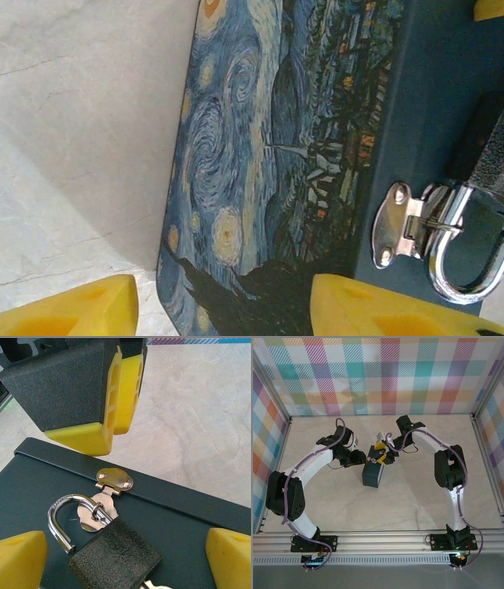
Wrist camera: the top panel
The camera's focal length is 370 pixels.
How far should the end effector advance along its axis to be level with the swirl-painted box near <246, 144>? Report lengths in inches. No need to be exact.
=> Something like 2 in.
